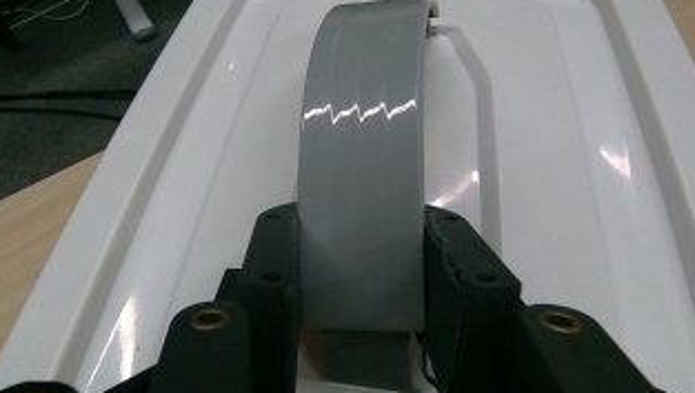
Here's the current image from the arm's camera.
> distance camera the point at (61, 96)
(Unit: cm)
137.4 centimeters or so.
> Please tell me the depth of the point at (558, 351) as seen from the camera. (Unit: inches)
2.5 inches from the camera.
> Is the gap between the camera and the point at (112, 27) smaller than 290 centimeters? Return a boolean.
True
